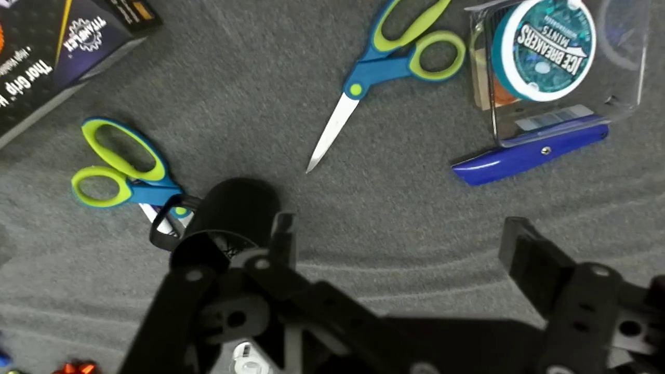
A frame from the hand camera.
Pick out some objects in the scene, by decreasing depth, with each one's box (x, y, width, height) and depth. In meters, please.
- blue and green scissors: [71, 117, 120, 102]; 0.377 m
- blue utility knife: [452, 124, 157, 62]; 0.366 m
- blue and green scissors: [307, 0, 159, 172]; 0.325 m
- black mug: [150, 178, 131, 94]; 0.313 m
- clear plastic container: [467, 0, 183, 147]; 0.305 m
- round mint container: [491, 0, 105, 102]; 0.280 m

